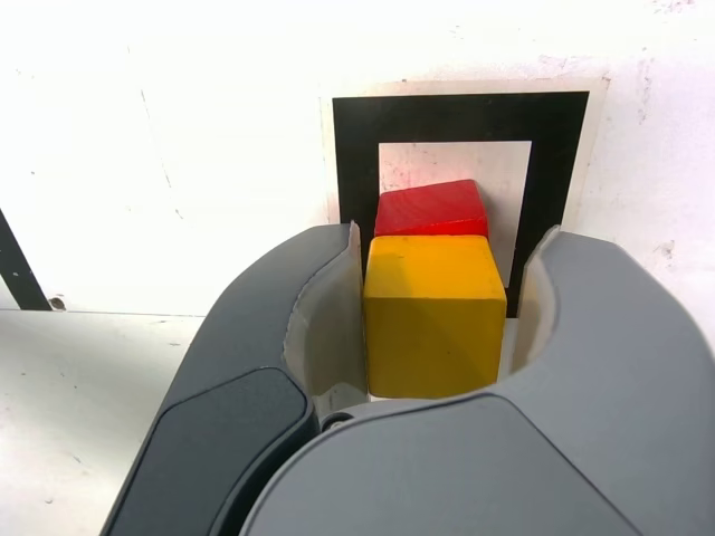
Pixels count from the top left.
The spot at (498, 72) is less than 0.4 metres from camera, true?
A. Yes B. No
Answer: A
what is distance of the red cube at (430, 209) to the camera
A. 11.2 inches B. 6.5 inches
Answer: B
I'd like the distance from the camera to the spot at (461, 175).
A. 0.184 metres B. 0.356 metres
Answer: A
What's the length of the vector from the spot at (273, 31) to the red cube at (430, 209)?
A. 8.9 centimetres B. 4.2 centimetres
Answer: A
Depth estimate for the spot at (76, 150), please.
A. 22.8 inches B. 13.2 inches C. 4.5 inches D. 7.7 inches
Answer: D
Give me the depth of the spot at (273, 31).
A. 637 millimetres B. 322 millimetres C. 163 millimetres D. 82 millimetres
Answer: C
